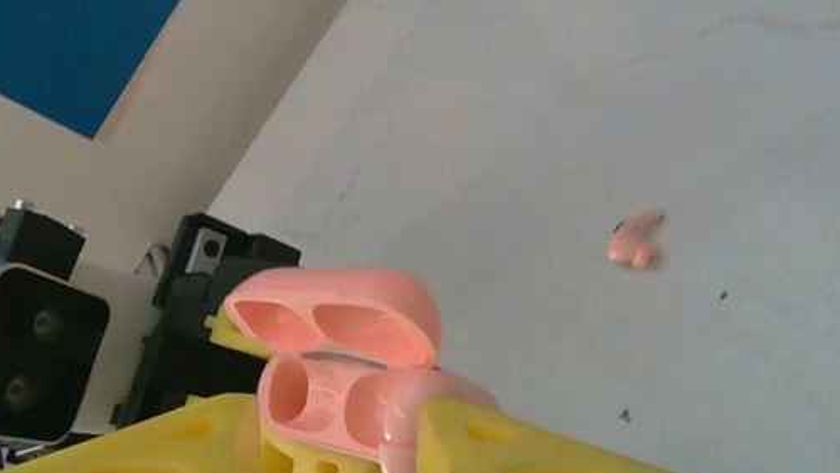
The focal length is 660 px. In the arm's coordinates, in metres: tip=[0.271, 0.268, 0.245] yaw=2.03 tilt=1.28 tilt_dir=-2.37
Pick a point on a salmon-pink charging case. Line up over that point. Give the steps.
Salmon-pink charging case: pixel (327, 399)
Spot straight below the gripper: below the picture
Error right in the picture ≈ -0.041 m
Error up in the picture ≈ 0.025 m
Picture right, in the arm's axes = (cos(yaw), sin(yaw)) = (cos(2.03), sin(2.03)) = (-0.443, 0.896)
Picture up, in the arm's axes = (-sin(yaw), cos(yaw)) = (-0.896, -0.443)
Move = error right × picture right + error up × picture up = -0.041 × (-0.443, 0.896) + 0.025 × (-0.896, -0.443) = (-0.004, -0.048) m
New position = tip + move = (0.271, 0.268) + (-0.004, -0.048) = (0.267, 0.220) m
Distance to move = √((-0.004)² + (-0.048)²) = 0.048 m
Already lined up (within 0.02 m)? 0.048 ≥ 0.02, so no
